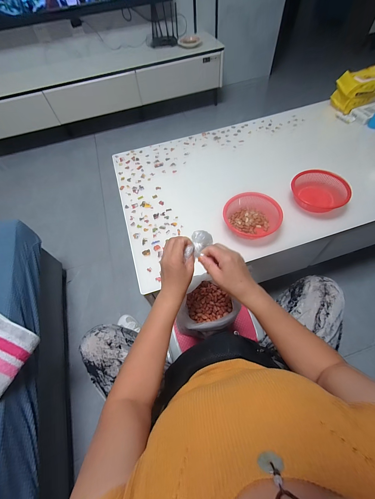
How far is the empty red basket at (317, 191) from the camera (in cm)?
74.1
